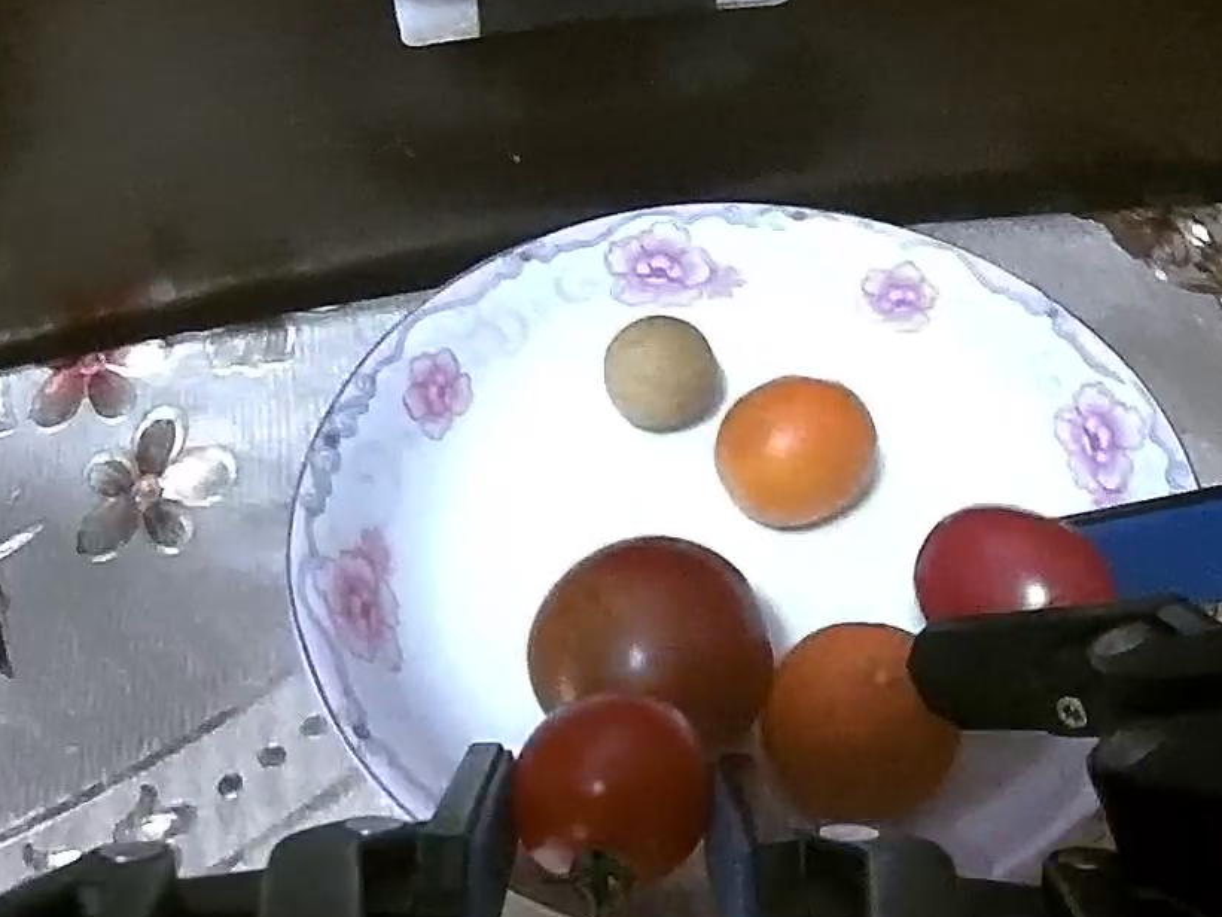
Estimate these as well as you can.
For a 0.67 in opening, is the orange fruit at (800, 442) narrow enough? Reply YES or NO.
NO.
How far does the camera sit from the white flowered plate? A rough figure will do. Tell me briefly.
The white flowered plate sits about 9 in away.
If I'm looking through this camera, how far away is the orange fruit at (800, 442)? A rough figure will do. Tell me briefly.
9 in, roughly.
Work out how far the dark tomato at (981, 556) is from the camera's viewpoint. A rough figure will do. Tell me briefly.
7 in, roughly.
